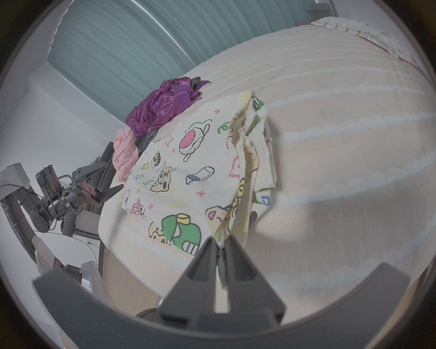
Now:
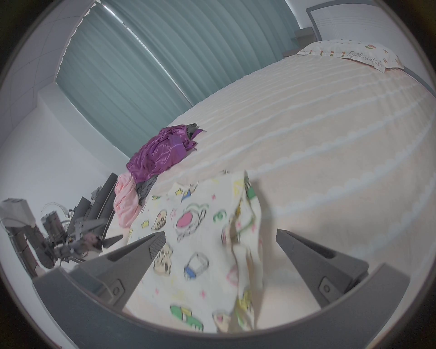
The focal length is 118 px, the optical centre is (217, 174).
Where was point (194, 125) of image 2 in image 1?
[198, 78]
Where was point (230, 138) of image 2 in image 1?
[239, 84]
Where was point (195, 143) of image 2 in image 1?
[200, 93]
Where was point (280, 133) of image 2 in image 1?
[293, 77]
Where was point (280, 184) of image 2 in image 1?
[295, 114]
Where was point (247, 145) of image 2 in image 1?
[258, 87]
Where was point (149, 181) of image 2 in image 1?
[150, 135]
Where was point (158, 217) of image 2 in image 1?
[161, 155]
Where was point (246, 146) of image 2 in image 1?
[257, 87]
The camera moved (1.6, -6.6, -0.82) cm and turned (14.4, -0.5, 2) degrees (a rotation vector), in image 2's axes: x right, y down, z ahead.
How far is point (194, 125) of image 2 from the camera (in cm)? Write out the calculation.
In image 1: (198, 78)
Lens distortion: too large to triangulate
Estimated depth: about 51.4 cm
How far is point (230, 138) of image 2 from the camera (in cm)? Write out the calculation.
In image 1: (239, 84)
Lens distortion: too large to triangulate
Estimated depth: about 30.9 cm
